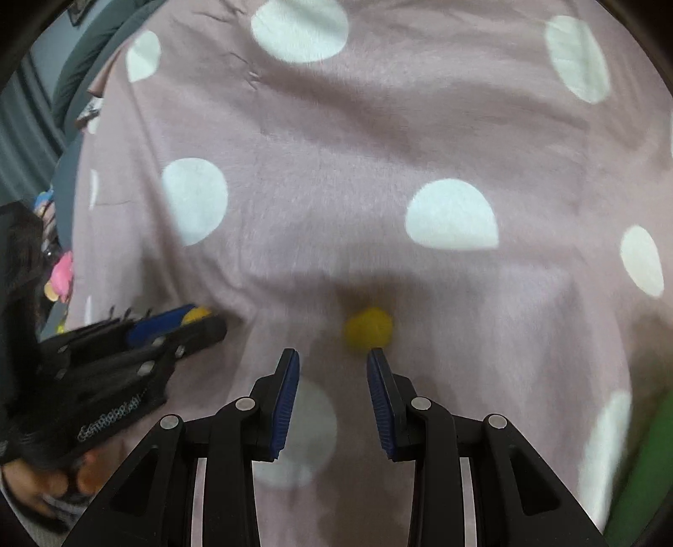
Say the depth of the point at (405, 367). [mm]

Close to 136 mm.

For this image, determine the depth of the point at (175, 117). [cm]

Roughly 15.5 cm from the viewpoint.

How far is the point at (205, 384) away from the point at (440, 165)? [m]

Straight line: 0.235 m.

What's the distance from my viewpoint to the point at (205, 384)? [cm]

16.9 cm from the camera.

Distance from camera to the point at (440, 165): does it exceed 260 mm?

no

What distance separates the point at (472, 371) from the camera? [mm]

Its depth is about 118 mm.

